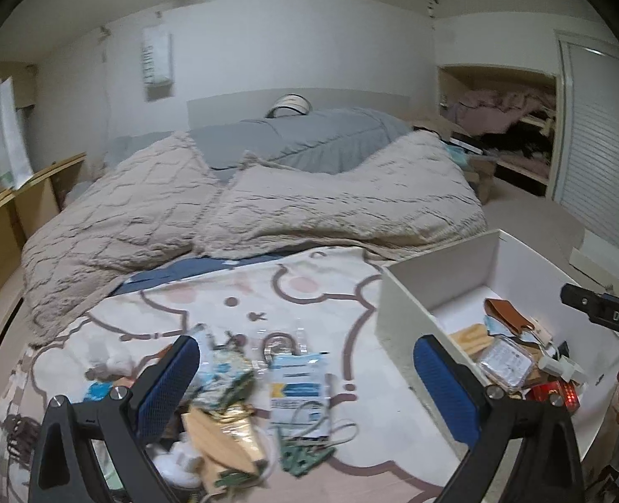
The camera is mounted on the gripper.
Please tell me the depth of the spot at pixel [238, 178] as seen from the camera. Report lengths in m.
0.733 metres

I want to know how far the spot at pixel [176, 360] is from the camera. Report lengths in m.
0.084 metres

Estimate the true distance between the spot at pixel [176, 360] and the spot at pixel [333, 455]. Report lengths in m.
0.219 metres

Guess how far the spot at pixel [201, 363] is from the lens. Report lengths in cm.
26.6 centimetres

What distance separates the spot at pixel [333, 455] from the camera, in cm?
20.3 centimetres

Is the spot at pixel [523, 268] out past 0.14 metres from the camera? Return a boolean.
true

